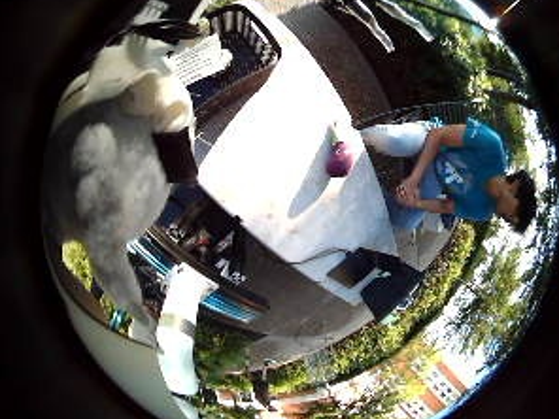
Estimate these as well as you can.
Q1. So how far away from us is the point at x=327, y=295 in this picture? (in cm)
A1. 166.6 cm

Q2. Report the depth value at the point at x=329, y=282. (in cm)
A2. 79.5 cm

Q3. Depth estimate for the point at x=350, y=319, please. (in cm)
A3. 228.7 cm

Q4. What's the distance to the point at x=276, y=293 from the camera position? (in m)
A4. 1.441 m

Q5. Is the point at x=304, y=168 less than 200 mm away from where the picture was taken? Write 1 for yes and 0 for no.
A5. 0

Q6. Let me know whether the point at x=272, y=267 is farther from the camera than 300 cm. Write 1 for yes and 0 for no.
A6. 0

